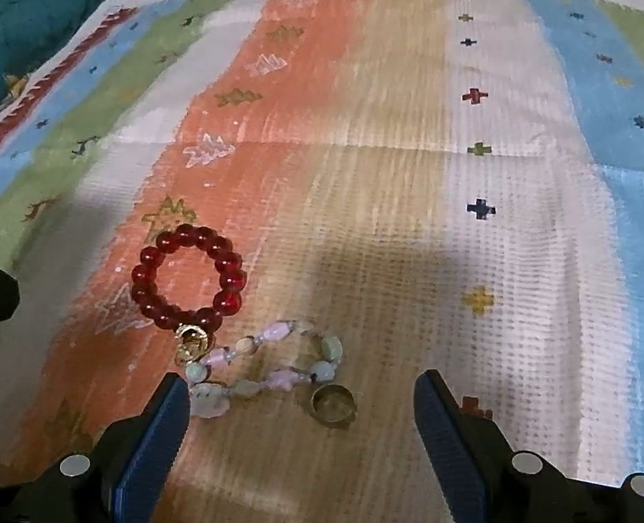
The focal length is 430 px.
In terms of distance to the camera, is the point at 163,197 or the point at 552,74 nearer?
the point at 163,197

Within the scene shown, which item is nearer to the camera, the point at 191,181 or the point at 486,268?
the point at 486,268

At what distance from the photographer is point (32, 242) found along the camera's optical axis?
0.273m

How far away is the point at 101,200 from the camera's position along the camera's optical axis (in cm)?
28.6

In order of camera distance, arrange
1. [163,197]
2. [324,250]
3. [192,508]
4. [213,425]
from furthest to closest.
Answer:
[163,197] → [324,250] → [213,425] → [192,508]

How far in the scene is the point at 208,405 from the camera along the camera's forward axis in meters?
0.184

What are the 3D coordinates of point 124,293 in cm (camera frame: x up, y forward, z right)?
(-1.8, 23.1, -11.6)

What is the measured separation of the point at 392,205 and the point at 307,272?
0.064 m

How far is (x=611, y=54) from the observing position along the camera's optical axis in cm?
31.8

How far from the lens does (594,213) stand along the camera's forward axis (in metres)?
0.210

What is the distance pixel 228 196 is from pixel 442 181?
13.3 cm

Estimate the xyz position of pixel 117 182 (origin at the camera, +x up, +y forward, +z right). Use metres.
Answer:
(0.062, 0.296, -0.156)

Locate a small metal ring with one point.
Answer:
(332, 403)

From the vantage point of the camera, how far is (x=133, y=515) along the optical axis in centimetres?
6.6

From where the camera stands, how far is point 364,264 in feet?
0.719

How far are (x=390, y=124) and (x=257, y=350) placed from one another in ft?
0.594

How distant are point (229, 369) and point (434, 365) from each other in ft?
0.311

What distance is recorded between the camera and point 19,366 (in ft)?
0.678
